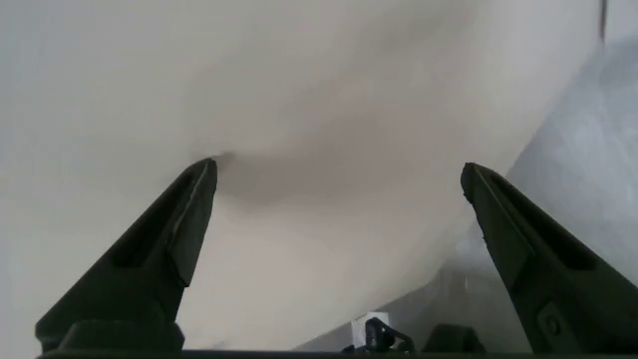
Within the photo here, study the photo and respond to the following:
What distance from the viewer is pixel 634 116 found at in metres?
0.449

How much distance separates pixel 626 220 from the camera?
45.3cm

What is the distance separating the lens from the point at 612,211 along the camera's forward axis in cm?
46.4
